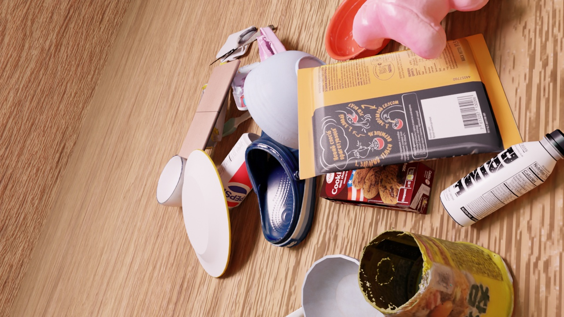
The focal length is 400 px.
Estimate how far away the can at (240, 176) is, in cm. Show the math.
Edge pixels: (242, 134), (232, 208)
True span ~ 13.2 cm
Apparent span = sqrt((242 - 232)**2 + (208 - 134)**2) = 75 px
Depth = focal length * true span / apparent span = 400 * 13.2 / 75 = 70.4 cm
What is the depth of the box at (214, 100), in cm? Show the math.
Edge pixels: (222, 64), (203, 149)
True span ~ 19.5 cm
Apparent span = sqrt((222 - 203)**2 + (149 - 64)**2) = 87 px
Depth = focal length * true span / apparent span = 400 * 19.5 / 87 = 89.7 cm
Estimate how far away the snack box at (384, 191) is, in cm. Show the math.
Edge pixels: (324, 175), (431, 189)
True span ~ 13.2 cm
Apparent span = sqrt((431 - 324)**2 + (189 - 175)**2) = 108 px
Depth = focal length * true span / apparent span = 400 * 13.2 / 108 = 48.9 cm
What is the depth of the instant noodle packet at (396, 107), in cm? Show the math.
Edge pixels: (298, 136), (506, 97)
True span ~ 23.7 cm
Apparent span = sqrt((506 - 298)**2 + (136 - 97)**2) = 212 px
Depth = focal length * true span / apparent span = 400 * 23.7 / 212 = 44.7 cm
